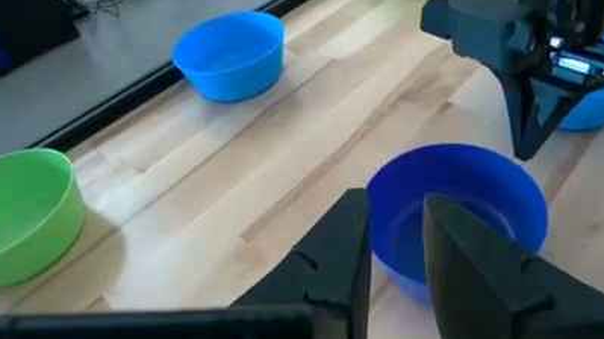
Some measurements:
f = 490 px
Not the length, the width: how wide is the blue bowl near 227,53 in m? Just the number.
0.117
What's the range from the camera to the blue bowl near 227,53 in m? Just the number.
0.572
